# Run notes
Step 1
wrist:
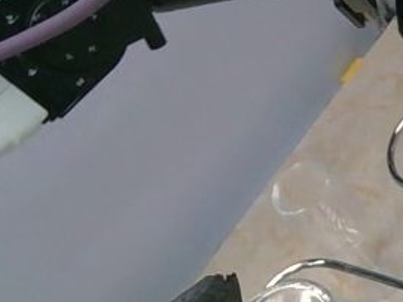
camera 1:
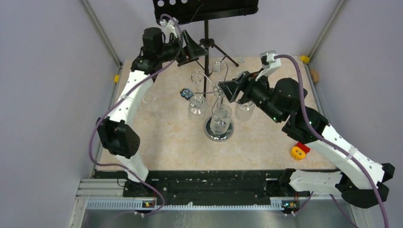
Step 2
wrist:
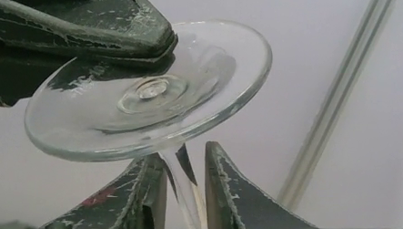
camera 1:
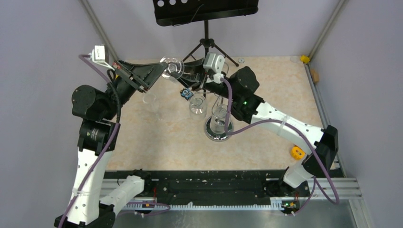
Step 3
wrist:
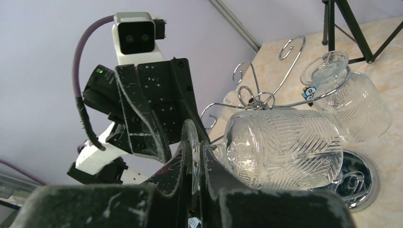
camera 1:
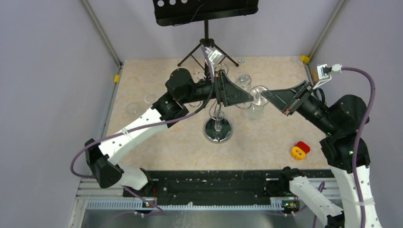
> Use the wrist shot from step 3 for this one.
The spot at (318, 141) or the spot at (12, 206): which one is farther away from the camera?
The spot at (12, 206)
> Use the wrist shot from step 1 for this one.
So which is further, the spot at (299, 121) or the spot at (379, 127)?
The spot at (299, 121)
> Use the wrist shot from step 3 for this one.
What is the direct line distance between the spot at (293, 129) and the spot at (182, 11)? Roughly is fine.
86 cm
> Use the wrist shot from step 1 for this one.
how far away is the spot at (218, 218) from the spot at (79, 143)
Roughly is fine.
22 cm
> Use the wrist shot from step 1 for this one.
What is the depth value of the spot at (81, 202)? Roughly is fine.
82 cm
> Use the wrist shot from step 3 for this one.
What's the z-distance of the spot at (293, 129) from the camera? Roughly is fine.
16 cm
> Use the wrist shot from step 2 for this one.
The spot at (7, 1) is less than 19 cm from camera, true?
Yes
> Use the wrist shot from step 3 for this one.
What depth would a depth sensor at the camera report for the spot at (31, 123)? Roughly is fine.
69 cm
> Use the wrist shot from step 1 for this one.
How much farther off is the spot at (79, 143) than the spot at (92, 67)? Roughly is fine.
46 cm
